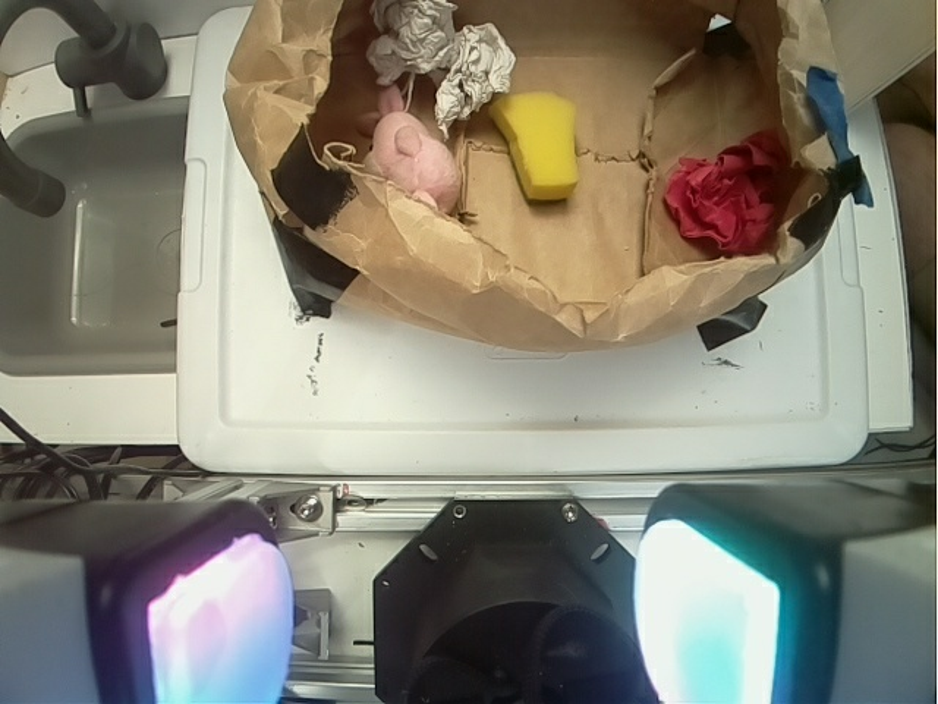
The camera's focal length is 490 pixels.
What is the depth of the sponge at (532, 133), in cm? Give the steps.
Physical size ~ 5.6 cm
Edge pixels: (531, 92), (536, 201)
Size in pixels = sqrt((536 - 531)**2 + (201 - 92)**2) = 109 px
Depth = focal length * physical size / size in pixels = 490 * 5.6 / 109 = 25.2 cm
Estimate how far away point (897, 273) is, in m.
0.271
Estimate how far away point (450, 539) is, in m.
0.238
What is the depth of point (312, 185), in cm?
15.6
